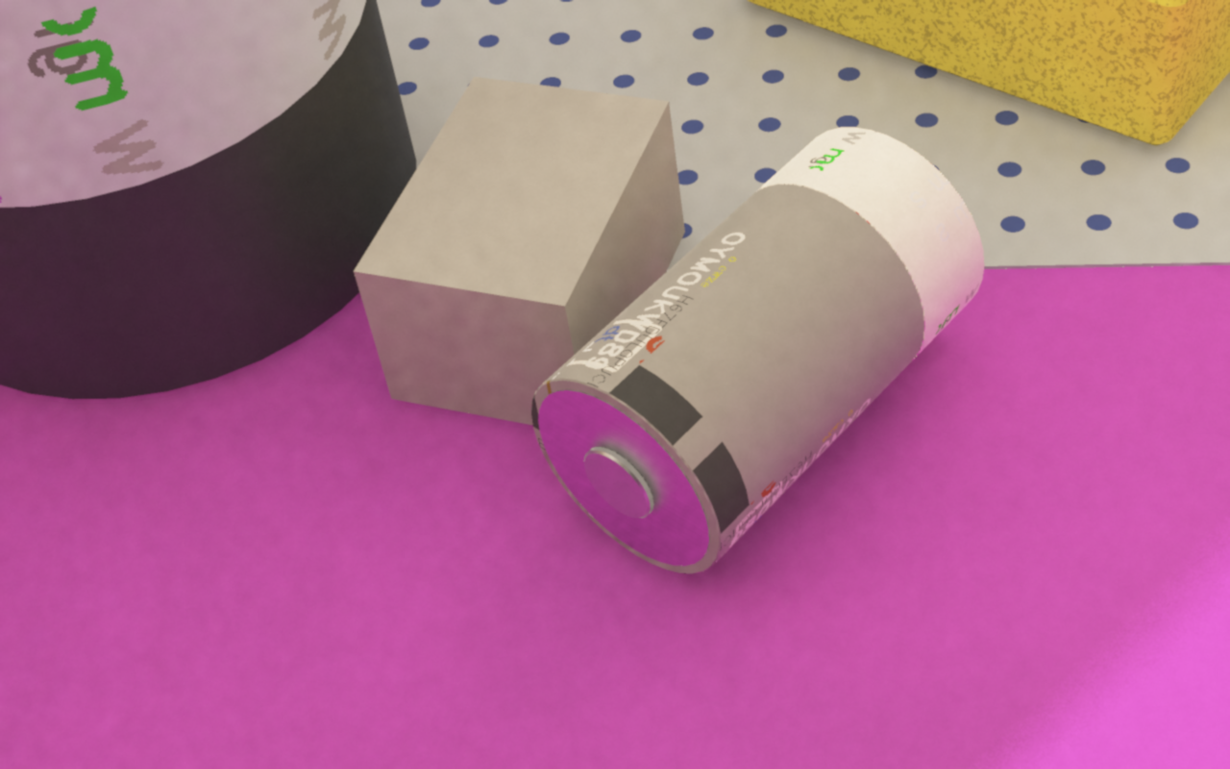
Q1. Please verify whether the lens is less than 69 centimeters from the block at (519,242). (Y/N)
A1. Y

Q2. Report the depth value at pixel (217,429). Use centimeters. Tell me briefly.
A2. 29.5 centimeters.

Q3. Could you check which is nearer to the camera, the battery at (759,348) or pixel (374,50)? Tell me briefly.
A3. Going with the battery at (759,348).

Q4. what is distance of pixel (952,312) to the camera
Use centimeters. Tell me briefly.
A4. Estimated at 27.5 centimeters.

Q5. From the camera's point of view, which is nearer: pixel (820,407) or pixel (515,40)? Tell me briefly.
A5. Pretty sure it's pixel (820,407).

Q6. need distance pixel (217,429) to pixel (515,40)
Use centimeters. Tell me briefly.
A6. That's roughly 10.1 centimeters.

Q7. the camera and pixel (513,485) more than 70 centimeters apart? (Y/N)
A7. N

